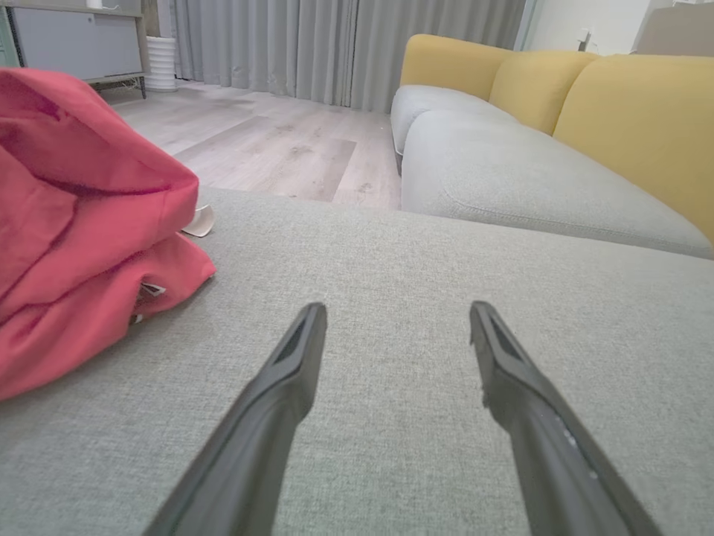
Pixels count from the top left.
So how far is the spot at (x=299, y=90) from the spot at (x=296, y=260)?
(A) 249 cm (B) 360 cm
B
Give me the direct distance from the spot at (x=129, y=88) to the spot at (x=161, y=420).
(A) 3162 cm (B) 1491 cm (C) 331 cm (D) 703 cm
C
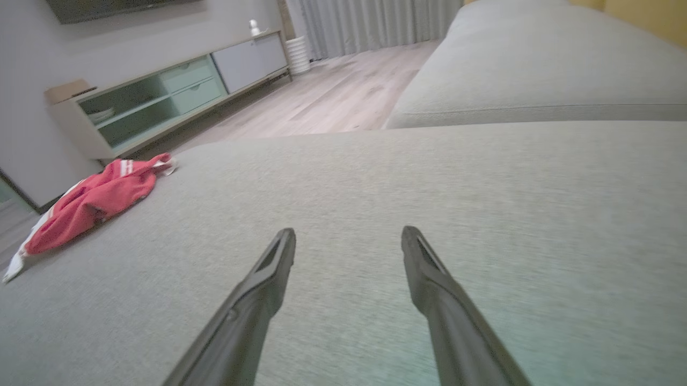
So how far is the spot at (x=158, y=234) from the spot at (x=254, y=91)?
(A) 510 cm (B) 309 cm (C) 1388 cm (D) 841 cm
B
Give me the direct distance from the spot at (x=191, y=140) to the spot at (x=203, y=199).
(A) 287 cm (B) 420 cm (C) 196 cm (D) 134 cm
C
